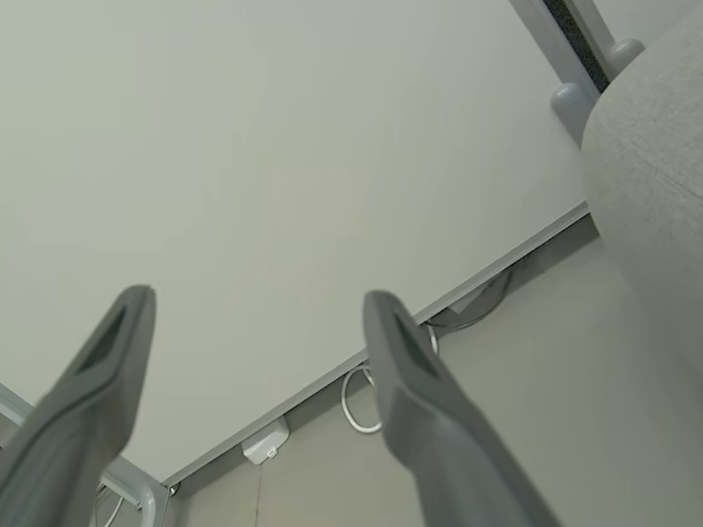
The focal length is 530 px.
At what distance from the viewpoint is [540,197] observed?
789 mm

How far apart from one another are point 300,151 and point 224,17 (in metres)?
0.19

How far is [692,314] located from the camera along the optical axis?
35.9 centimetres

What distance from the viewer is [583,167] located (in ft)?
1.62

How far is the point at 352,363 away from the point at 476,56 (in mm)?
490

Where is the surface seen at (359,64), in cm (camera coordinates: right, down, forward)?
(0.7, -24.6, 66.8)

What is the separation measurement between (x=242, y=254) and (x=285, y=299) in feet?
0.34

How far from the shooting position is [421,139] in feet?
2.38

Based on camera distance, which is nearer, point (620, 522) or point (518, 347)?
point (620, 522)

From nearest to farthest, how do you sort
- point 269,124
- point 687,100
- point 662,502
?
point 687,100 < point 662,502 < point 269,124

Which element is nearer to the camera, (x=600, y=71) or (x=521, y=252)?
(x=600, y=71)

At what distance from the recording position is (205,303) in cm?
80.6

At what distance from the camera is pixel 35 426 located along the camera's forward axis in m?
0.07

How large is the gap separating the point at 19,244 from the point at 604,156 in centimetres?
74.0

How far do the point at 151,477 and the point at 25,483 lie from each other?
1.06m

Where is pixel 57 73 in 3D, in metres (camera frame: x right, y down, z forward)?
(-0.368, -0.241, 0.619)

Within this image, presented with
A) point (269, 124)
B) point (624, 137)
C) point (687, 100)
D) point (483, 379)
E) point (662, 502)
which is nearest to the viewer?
point (687, 100)

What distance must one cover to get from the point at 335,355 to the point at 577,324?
356 millimetres

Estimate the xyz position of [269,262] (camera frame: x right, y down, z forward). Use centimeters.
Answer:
(-12.4, -0.1, 78.6)

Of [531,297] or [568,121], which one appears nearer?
[568,121]

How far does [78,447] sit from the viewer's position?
0.224ft

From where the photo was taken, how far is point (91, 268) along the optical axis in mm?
752

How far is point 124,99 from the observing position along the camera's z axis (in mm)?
646
